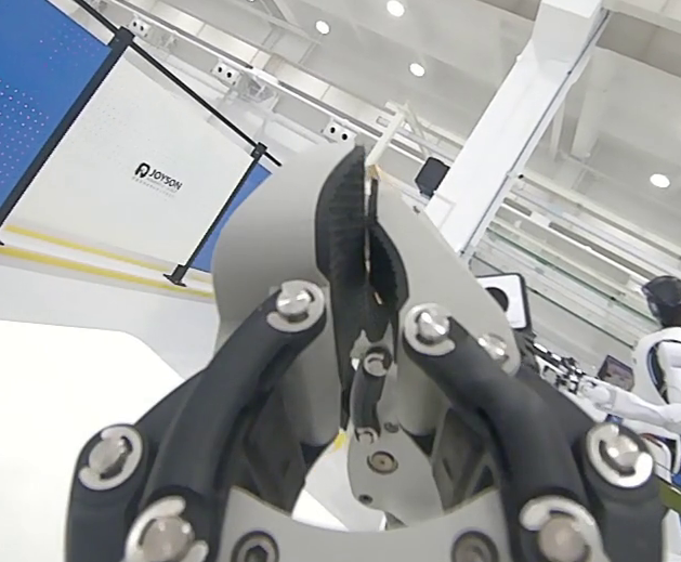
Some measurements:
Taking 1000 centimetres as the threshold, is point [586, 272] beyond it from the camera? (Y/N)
N
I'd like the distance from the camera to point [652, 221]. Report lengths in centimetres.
607.4 centimetres
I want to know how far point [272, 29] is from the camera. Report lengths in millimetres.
7044 millimetres
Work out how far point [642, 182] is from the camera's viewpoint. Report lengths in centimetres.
595.4 centimetres
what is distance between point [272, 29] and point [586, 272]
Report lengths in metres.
5.474 metres
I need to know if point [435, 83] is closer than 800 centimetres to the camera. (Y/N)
Y
